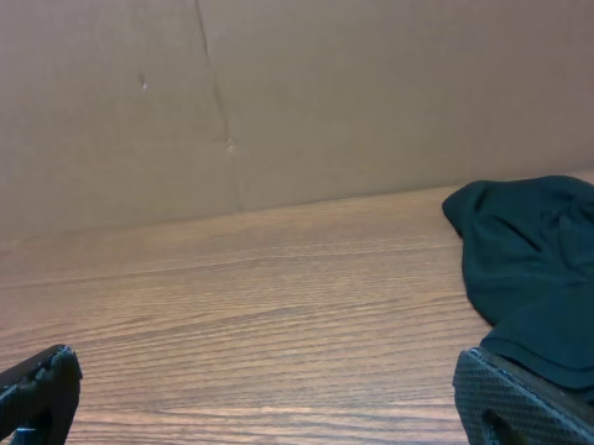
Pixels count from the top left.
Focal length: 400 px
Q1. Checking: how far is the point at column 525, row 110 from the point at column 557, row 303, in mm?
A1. Just about 346 millimeters.

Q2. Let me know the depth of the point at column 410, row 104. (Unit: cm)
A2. I'd say 56.4 centimeters.

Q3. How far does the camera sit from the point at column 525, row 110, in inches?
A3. Its depth is about 22.4 inches.

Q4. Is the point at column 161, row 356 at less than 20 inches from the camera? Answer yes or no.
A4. yes

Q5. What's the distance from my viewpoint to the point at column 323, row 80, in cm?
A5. Around 54.7 centimeters.

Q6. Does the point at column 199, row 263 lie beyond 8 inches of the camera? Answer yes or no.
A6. yes

